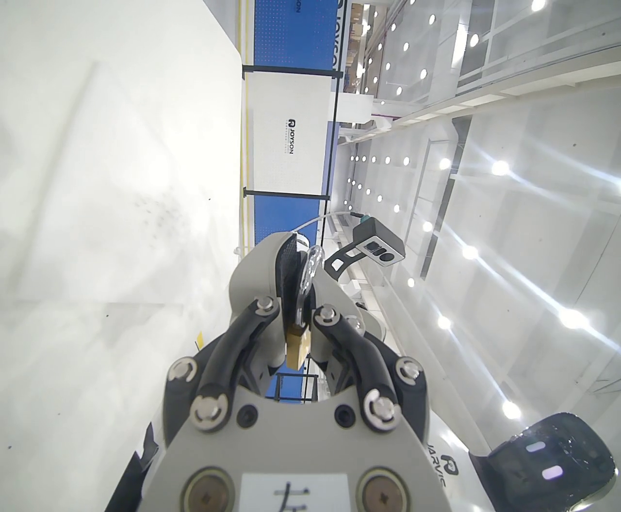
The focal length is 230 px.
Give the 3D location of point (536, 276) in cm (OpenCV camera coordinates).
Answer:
(422.2, 36.6, 392.8)

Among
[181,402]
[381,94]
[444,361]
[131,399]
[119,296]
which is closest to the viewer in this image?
[181,402]

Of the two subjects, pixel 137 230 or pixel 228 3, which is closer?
pixel 137 230

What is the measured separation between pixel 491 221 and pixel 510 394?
352.2cm

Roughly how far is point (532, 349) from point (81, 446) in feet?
19.979

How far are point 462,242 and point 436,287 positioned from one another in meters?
1.344

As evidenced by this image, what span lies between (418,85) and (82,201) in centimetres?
810.8

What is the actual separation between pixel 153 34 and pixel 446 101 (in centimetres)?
674.0

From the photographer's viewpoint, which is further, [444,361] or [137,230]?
[444,361]

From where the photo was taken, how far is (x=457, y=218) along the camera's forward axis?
5.367 m

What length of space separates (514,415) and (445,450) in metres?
6.182

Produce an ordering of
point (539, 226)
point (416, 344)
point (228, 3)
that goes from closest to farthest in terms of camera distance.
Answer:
point (228, 3) < point (539, 226) < point (416, 344)

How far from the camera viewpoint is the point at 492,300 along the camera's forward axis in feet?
15.339

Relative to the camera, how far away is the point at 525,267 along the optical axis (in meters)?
4.094

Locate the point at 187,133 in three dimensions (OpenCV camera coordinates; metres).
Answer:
(-0.174, -0.186, 0.344)

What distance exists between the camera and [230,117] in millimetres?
524

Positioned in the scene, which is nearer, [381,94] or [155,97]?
[155,97]

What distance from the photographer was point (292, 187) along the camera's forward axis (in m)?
3.125

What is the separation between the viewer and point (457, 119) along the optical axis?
5221 mm

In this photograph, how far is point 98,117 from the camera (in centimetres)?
18.8

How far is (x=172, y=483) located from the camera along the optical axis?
0.048 meters

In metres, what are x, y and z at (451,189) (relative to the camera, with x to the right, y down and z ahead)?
(3.626, -1.615, 5.514)

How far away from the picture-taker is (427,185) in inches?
241.17
